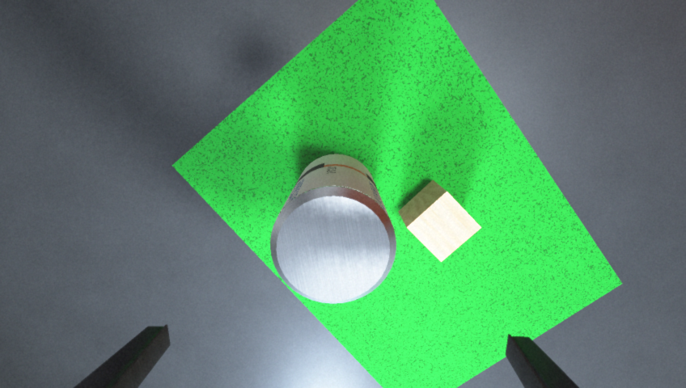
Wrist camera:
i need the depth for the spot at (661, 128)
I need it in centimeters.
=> About 28.1 centimeters from the camera.
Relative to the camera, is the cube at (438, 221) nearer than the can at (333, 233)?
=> No
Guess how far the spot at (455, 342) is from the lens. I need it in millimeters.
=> Close to 332 millimeters.
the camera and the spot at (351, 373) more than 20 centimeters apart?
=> Yes
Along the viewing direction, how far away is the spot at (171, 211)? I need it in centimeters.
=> I'd say 29.7 centimeters.
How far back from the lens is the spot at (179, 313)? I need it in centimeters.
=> Somewhere near 32.3 centimeters.
